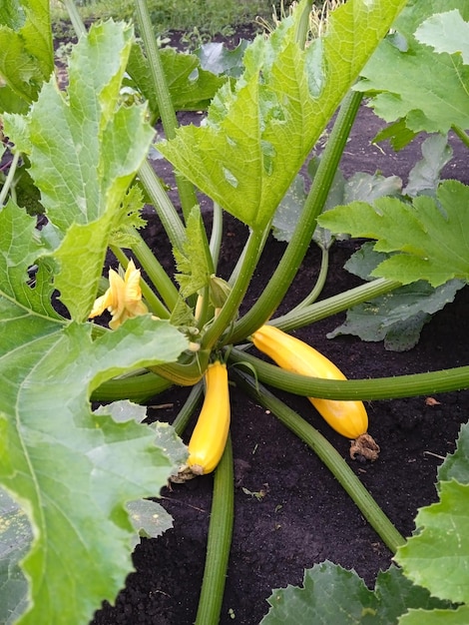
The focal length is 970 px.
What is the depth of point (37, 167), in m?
0.911
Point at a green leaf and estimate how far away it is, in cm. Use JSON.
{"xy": [393, 307], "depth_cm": 127.2}
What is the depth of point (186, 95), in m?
1.356
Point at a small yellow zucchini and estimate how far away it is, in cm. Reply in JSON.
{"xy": [314, 367], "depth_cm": 120.0}
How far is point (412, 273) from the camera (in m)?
1.008
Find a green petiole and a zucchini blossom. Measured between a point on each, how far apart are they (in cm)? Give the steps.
Green petiole: at (302, 225), depth: about 114.4 cm
Zucchini blossom: at (121, 298), depth: about 109.9 cm
Gap across the image: about 22.6 cm
Depth gap = 114.4 - 109.9 = 4.5 cm
Total distance = sqrt(gap across the image^2 + depth gap^2) = sqrt(22.6^2 + 4.5^2) = 23.0 cm
